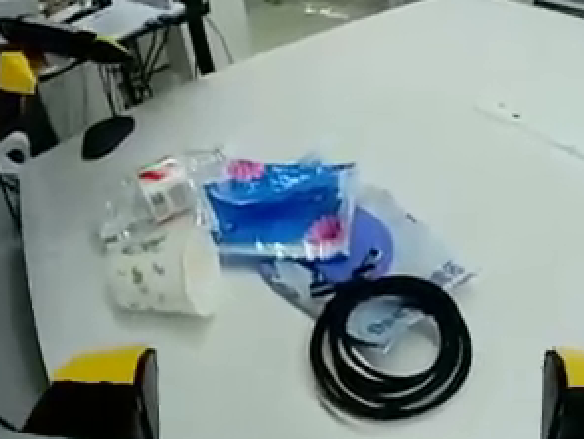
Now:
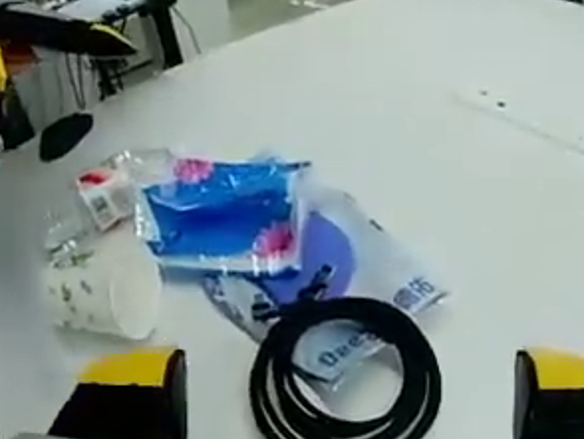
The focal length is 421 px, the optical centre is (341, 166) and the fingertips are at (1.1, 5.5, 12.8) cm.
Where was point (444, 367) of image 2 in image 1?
[473, 333]
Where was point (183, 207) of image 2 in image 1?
[240, 201]
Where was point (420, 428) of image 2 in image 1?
[455, 383]
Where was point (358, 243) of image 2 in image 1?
[396, 233]
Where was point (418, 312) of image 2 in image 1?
[452, 289]
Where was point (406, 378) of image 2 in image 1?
[442, 343]
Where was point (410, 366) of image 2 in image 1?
[445, 333]
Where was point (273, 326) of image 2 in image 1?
[327, 302]
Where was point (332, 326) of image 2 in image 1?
[379, 302]
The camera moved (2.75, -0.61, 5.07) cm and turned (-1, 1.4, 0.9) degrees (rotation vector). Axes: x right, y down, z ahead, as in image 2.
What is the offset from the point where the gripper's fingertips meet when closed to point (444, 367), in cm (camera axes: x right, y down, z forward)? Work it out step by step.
Match in image 1: (473, 333)
Lens distortion: noticeable, but triangulation still works here
With the camera's turn undone = (473, 333) rotated by (1, -1.4, -0.9) degrees = (463, 321)
Shift in y = 321 − 367 = -46 px
Pixels from centre = 321 − 166 = 155 px
Depth = (focal length × move down − pixels from centre × move ahead) / shift = (421 × (-0.61) − 155 × 5.07) / (-46) = (-256.81 − 785.85) / (-46) = -1042.66 / (-46) = 22.7 cm
Right of the camera ≈ 6.2 cm
Down from the camera ≈ 12.1 cm
From the fingertips = (right, down, depth) − fingertips = (6.2, 12.1, 22.7) − (1.1, 5.5, 12.8) = (5.1, 6.6, 9.9) cm
Between the fingers? no
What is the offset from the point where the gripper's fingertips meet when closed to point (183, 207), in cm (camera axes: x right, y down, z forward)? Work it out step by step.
Match in image 1: (240, 201)
Lens distortion: too large to triangulate
Depth by eye ≈ 31.1 cm
Right of the camera ≈ -12.3 cm
Down from the camera ≈ 3.2 cm
From the fingertips = (right, down, depth) − fingertips = (-12.3, 3.2, 31.1) − (1.1, 5.5, 12.8) = (-13.4, -2.3, 18.3) cm
Between the fingers? no
